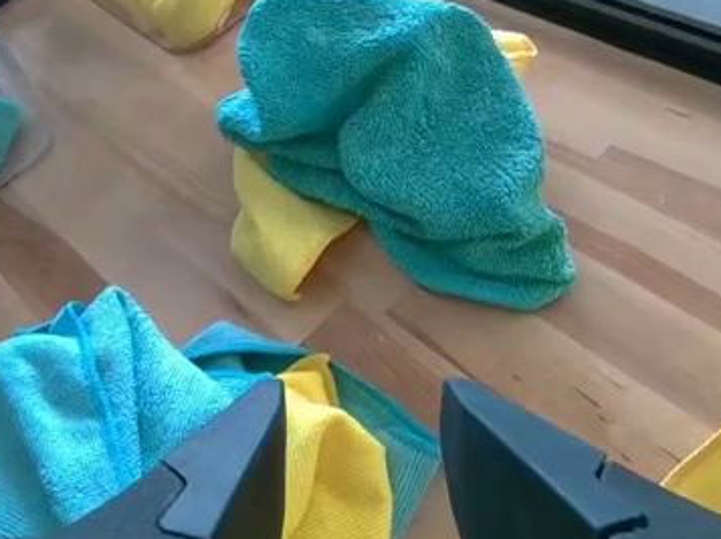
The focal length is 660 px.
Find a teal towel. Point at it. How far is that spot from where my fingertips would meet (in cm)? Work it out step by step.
Where the fingertips would meet: pixel (376, 404), depth ≈ 10.9 cm
Teal towel: pixel (382, 108), depth ≈ 32.9 cm
Ahead = object depth − fingertip depth = 32.9 − 10.9 = 22.0 cm
Right of the fingertips ≈ 2.5 cm
Down from the fingertips ≈ -11.2 cm
Straight-line distance = √(ahead² + right² + down²) = √(22.0² + 2.5² + (-11.2)²) = 24.8 cm
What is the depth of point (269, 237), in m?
0.35
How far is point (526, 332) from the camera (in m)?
0.32
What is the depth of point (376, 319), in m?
0.34
